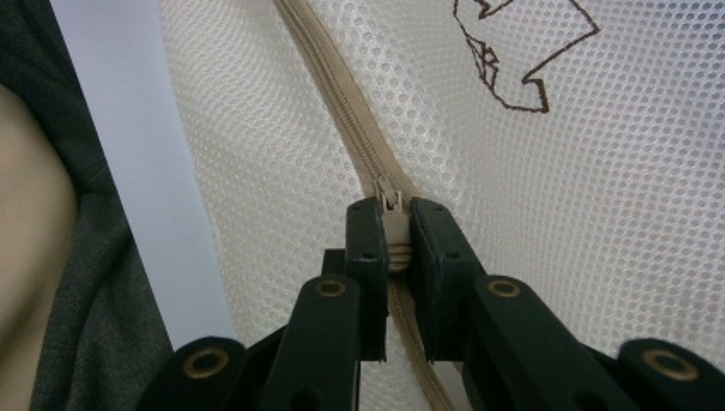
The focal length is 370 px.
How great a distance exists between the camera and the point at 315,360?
0.181ft

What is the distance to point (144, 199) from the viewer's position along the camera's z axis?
181mm

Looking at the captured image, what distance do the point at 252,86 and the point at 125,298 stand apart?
0.152 m

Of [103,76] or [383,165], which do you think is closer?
[383,165]

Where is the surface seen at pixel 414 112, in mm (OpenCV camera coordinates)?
(16, -28, 113)

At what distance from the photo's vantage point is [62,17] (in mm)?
182

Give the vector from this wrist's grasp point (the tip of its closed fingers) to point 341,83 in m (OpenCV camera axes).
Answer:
(-0.015, -0.043, 0.000)

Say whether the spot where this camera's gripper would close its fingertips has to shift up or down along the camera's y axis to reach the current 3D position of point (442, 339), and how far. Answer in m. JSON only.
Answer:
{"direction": "down", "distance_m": 0.022}

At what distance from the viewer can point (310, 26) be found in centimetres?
11.4

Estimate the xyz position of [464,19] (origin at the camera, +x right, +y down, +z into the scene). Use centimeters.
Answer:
(4.6, -8.4, 16.8)

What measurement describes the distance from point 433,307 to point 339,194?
0.157 ft

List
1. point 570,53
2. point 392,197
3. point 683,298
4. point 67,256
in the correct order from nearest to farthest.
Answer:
point 392,197, point 683,298, point 570,53, point 67,256

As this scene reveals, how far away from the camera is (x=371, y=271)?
0.077 m

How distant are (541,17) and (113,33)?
204 millimetres

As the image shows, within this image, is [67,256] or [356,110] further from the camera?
[67,256]

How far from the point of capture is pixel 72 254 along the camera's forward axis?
201 millimetres

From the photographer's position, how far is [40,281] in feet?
0.628

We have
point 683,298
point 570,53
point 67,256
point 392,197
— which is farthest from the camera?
point 67,256

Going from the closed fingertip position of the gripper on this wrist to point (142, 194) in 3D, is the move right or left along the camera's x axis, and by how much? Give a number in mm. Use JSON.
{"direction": "left", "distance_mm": 116}

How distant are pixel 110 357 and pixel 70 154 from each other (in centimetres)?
15.4

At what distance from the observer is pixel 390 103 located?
0.369 feet

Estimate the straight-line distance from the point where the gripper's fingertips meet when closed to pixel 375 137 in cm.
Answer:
2.7

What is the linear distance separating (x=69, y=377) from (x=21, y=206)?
0.096 m

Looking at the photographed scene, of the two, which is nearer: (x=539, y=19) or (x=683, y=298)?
(x=683, y=298)

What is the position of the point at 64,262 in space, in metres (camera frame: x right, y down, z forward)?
(-0.163, 0.032, 0.202)

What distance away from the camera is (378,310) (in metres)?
0.078

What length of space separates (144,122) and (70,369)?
0.414ft
